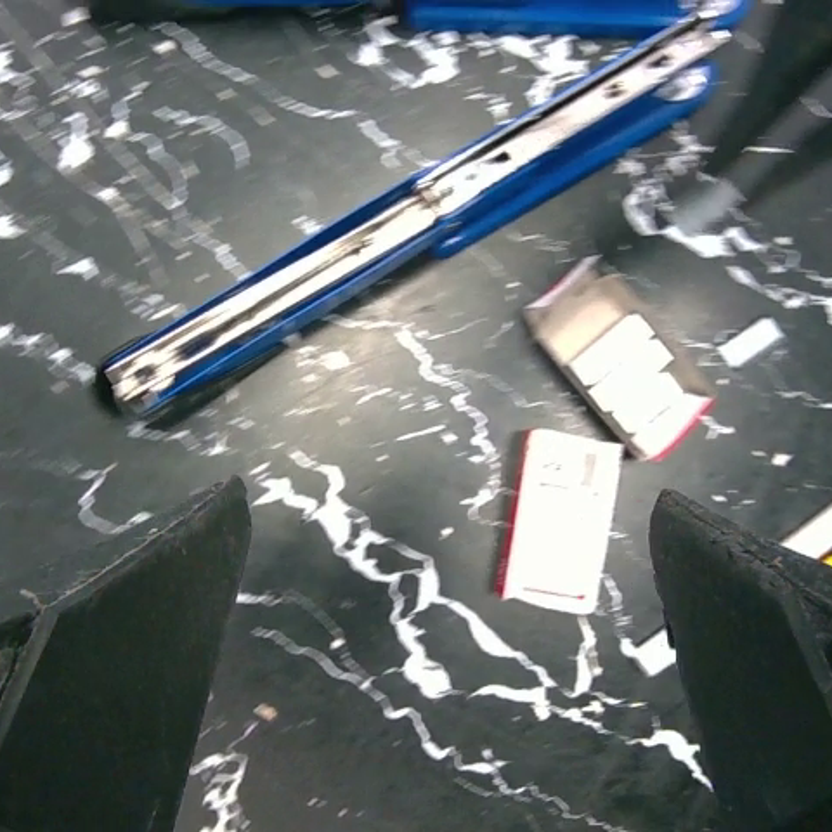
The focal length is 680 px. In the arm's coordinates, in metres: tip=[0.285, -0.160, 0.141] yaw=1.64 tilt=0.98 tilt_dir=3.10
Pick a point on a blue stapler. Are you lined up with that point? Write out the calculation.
Blue stapler: at (623, 104)
Where the gripper would land if lowered straight down: (400, 497)
Error right in the image ≈ 0.085 m
Error up in the image ≈ 0.157 m
Image right, in the arm's axes = (cos(yaw), sin(yaw)) = (cos(1.64), sin(1.64)) = (-0.069, 0.998)
Image up, in the arm's axes = (-sin(yaw), cos(yaw)) = (-0.998, -0.069)
Move = error right × image right + error up × image up = 0.085 × (-0.069, 0.998) + 0.157 × (-0.998, -0.069) = (-0.163, 0.074) m
New position = tip + move = (0.285, -0.160) + (-0.163, 0.074) = (0.122, -0.086) m
Distance to move = √((-0.163)² + 0.074²) = 0.179 m
Lined up (within 0.02 m)? 0.179 ≥ 0.02, so no
